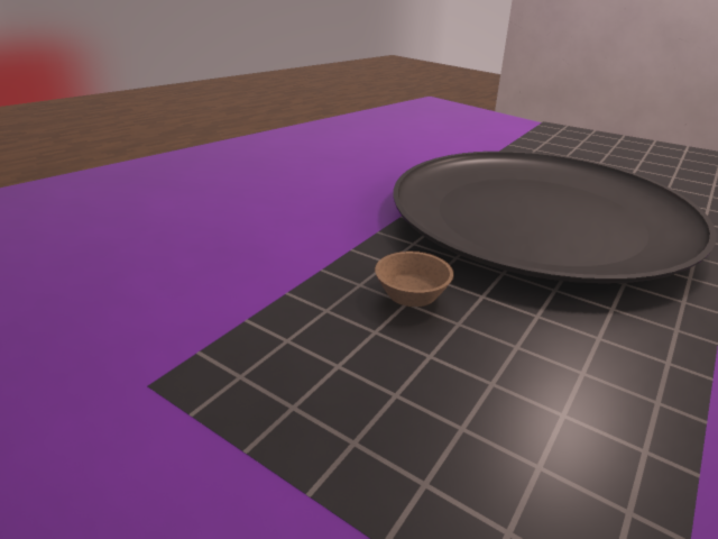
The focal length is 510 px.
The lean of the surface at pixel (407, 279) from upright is 88 deg.
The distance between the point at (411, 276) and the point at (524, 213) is 15.5 centimetres.
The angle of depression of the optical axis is 31 deg.
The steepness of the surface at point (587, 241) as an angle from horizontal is 0 deg.
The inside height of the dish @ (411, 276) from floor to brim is 1.3 centimetres.
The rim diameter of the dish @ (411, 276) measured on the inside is 4.6 centimetres.
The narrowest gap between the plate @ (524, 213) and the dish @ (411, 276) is 1.7 centimetres.
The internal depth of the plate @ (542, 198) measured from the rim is 1.6 centimetres.
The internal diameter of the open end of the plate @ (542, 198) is 24.8 centimetres.
